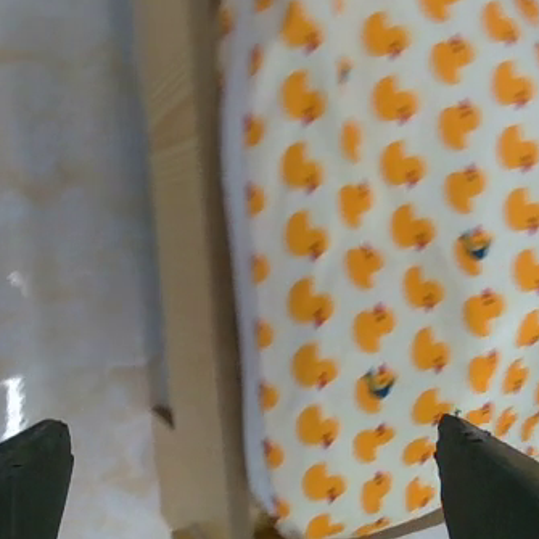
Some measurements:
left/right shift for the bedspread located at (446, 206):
Right by 6.8 cm.
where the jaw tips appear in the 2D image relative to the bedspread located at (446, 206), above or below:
Below.
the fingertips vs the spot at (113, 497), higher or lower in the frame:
Higher.
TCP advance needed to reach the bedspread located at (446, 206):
10.1 cm.
